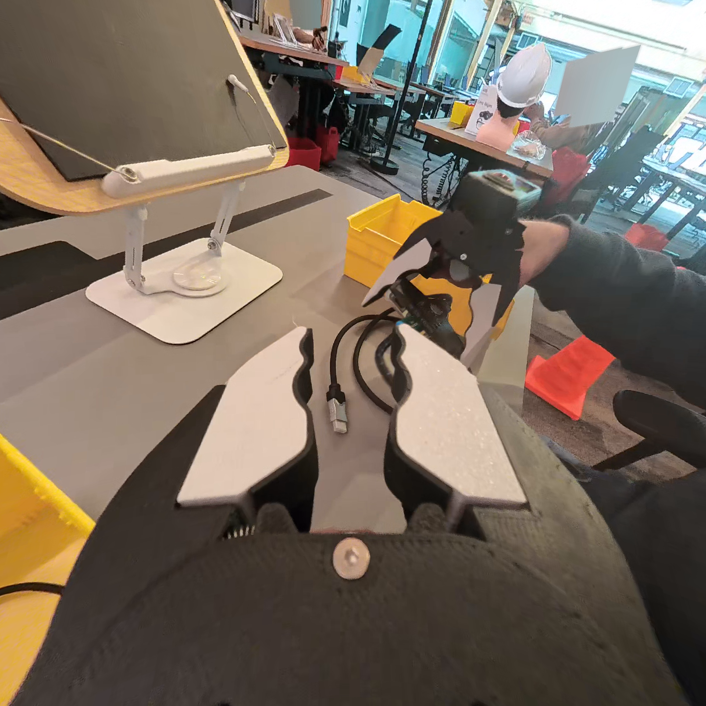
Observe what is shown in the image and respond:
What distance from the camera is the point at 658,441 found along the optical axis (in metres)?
0.35

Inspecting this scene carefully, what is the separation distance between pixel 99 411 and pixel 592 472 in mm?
575

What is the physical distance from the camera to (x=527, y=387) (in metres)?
1.50

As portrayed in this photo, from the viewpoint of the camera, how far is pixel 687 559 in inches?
8.81

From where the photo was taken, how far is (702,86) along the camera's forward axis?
4.30m

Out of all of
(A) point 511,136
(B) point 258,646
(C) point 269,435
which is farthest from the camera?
(A) point 511,136

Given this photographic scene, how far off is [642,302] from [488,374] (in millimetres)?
189

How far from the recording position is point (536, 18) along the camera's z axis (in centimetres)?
482.8

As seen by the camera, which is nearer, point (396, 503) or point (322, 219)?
point (396, 503)

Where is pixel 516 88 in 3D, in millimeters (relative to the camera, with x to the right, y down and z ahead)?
(738, -1190, 1334)

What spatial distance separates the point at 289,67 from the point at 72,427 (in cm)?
276.7

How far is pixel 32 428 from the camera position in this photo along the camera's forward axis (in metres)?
0.26

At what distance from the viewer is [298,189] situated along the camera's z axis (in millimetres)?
777

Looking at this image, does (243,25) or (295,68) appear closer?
(295,68)

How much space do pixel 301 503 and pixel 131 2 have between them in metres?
0.50

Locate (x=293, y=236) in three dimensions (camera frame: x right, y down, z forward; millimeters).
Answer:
(-120, -236, 603)

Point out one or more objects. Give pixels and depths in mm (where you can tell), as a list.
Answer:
- grey table (95,382): 303 mm
- board (126,88): 265 mm
- white stand (183,282): 416 mm
- loose grey plug (337,410): 328 mm
- yellow bin (378,244): 467 mm
- thin black cable (335,351)

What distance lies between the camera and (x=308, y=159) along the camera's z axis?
104.56 inches
